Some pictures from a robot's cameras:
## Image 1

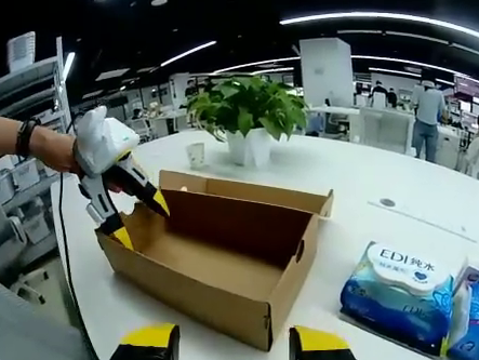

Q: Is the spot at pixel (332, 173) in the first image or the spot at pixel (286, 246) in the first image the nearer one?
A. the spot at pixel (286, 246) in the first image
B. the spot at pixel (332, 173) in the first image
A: A
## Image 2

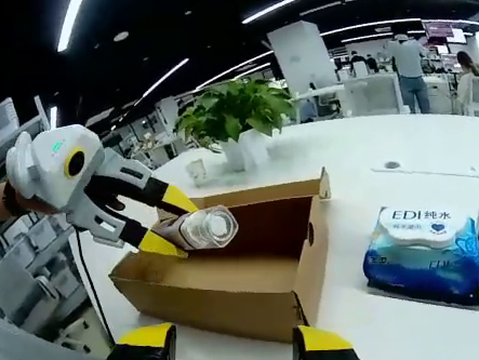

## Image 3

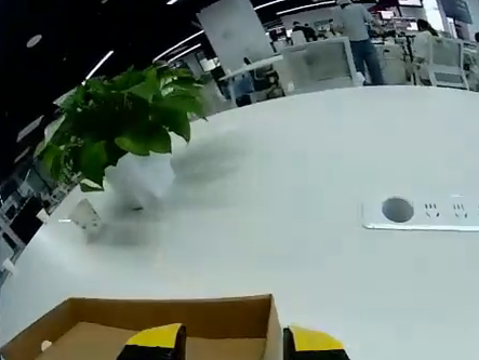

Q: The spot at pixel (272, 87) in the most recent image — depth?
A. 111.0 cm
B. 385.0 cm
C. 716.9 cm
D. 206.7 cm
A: B
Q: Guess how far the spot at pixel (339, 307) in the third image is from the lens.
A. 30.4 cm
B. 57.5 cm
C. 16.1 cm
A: C
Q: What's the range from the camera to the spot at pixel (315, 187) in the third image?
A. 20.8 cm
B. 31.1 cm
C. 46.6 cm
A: B
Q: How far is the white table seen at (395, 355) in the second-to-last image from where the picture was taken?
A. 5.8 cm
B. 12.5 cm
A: B
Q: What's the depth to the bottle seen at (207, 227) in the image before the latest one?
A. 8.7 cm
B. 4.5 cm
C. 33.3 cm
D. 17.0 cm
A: D
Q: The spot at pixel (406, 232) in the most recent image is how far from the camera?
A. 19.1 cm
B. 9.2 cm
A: A
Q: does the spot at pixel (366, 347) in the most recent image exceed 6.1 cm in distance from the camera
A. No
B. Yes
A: B
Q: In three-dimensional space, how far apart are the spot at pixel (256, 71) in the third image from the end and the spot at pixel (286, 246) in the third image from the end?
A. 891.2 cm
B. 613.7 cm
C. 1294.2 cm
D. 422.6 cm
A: B
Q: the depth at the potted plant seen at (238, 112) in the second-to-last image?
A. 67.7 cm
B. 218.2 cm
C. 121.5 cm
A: A
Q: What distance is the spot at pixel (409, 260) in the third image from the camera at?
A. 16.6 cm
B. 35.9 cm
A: A
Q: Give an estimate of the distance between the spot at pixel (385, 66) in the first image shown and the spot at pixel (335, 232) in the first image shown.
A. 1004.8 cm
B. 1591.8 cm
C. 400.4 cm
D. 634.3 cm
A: D
